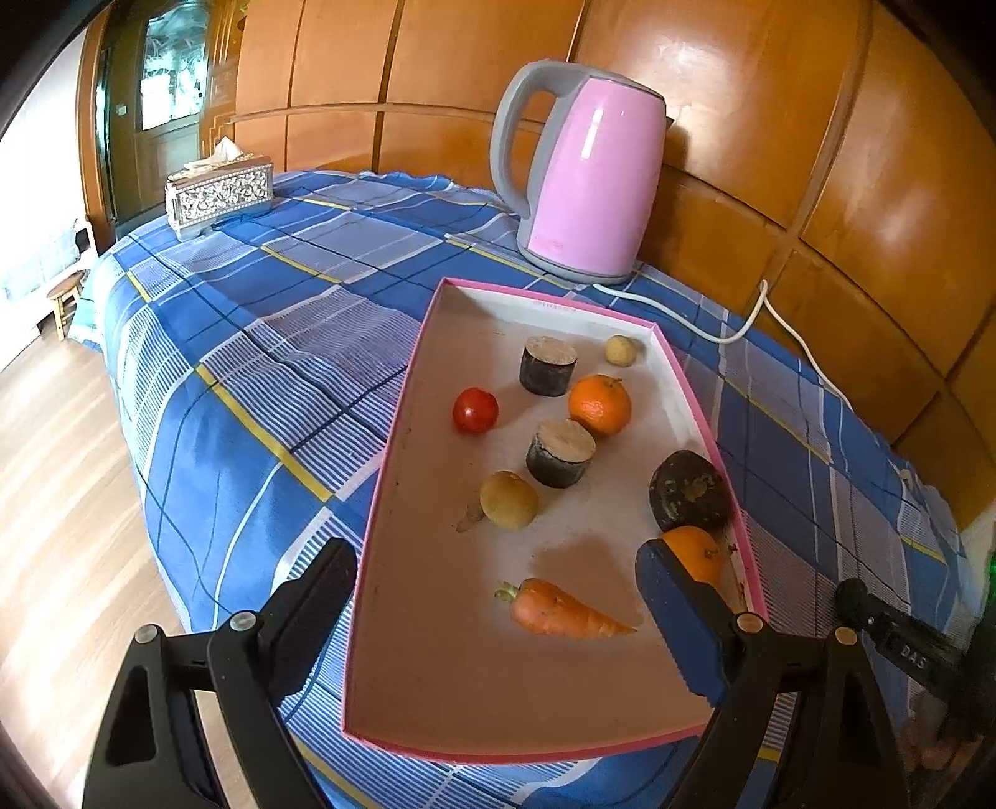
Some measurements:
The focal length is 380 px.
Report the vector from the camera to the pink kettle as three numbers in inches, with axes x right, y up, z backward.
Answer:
(3.6, 9.0, -12.7)
